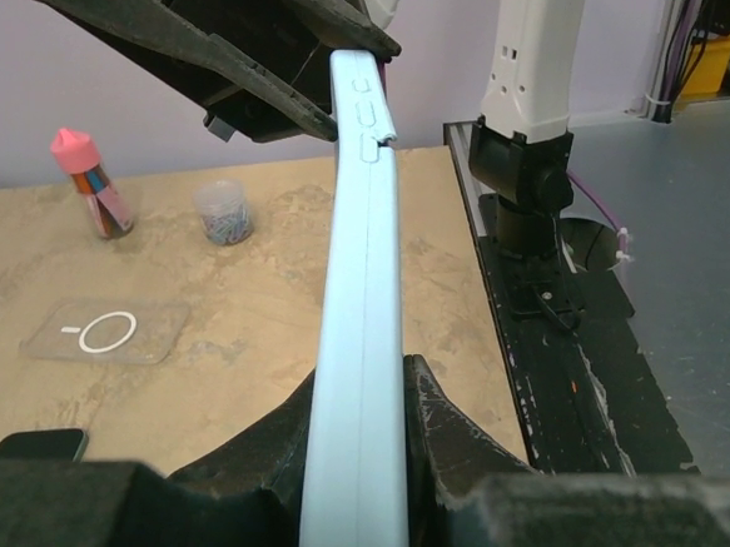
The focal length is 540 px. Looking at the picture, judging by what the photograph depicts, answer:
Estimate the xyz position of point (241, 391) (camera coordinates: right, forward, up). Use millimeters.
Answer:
(-107, 475, -102)

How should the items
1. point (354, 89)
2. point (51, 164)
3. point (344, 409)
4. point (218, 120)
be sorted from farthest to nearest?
point (51, 164) > point (218, 120) > point (354, 89) > point (344, 409)

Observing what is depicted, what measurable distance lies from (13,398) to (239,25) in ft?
1.484

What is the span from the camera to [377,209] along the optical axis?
3.66 inches

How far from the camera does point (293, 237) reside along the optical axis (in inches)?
25.01

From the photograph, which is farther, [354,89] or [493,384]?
[493,384]

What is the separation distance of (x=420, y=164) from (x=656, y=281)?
0.343 m

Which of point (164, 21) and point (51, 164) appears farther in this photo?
point (51, 164)

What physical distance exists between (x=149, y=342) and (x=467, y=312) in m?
0.308

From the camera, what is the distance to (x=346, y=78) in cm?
13.0

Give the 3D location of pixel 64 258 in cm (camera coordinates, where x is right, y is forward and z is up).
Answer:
(-35.2, 65.5, 1.8)

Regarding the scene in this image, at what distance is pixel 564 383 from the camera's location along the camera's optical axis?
432 mm

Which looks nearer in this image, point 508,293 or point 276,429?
point 276,429

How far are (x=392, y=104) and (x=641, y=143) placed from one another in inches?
13.53

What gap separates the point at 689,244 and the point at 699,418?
0.715 ft

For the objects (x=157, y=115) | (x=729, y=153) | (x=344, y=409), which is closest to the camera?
(x=344, y=409)

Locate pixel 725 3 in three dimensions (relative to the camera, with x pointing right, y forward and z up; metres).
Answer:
(0.484, 0.684, 0.363)

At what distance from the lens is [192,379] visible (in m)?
0.490

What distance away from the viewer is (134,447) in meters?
0.444

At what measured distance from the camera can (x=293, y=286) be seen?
0.571 metres

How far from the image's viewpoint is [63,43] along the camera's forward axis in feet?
2.311

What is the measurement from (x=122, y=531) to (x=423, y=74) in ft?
2.499

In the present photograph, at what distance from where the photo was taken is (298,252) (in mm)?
612
